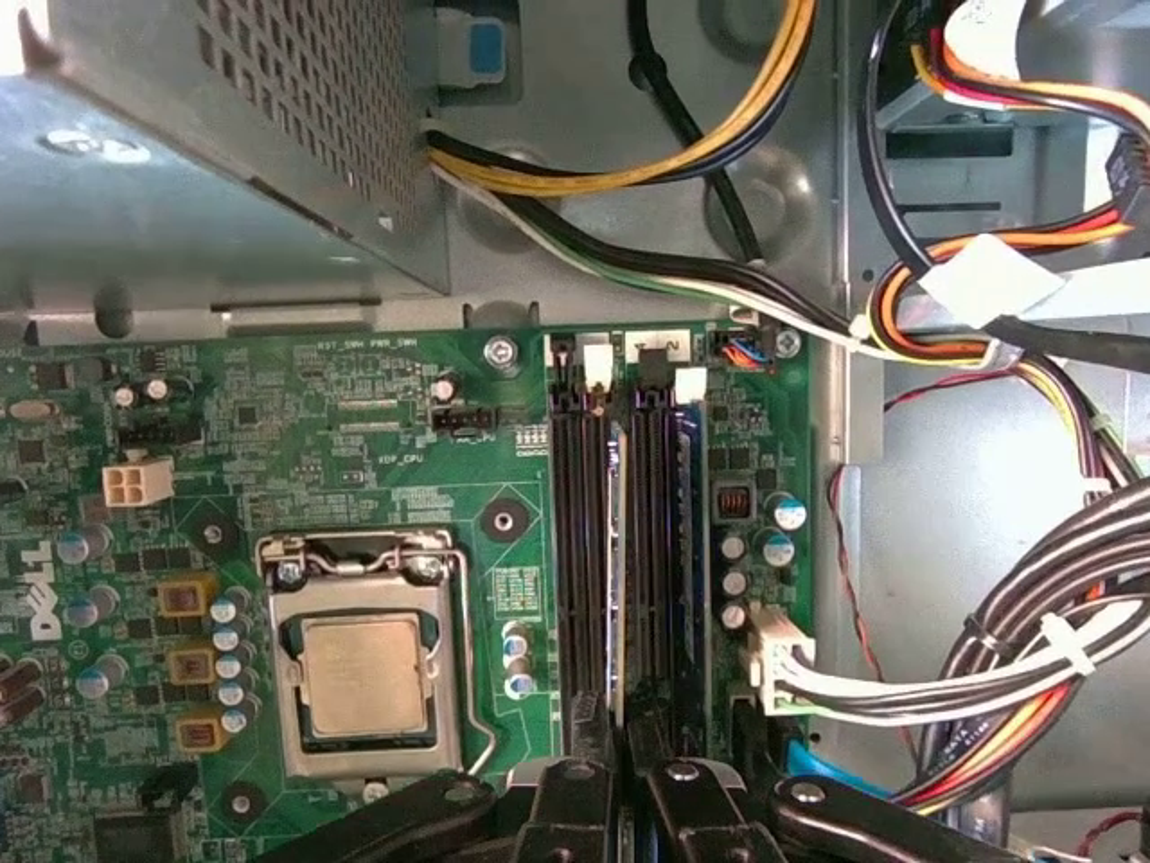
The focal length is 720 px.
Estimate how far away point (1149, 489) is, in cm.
13.2
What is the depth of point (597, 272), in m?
0.17
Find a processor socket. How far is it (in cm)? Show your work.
Pixel: (363, 671)
Endpoints: (303, 679), (425, 673)
Size in pixels = sqrt((425 - 303)**2 + (679 - 673)**2) = 122 px
True size ~ 3.1 cm
Distance from the camera = focal length * true size / size in pixels = 720 * 3.1 / 122 = 18.3 cm
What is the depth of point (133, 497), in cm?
17.1
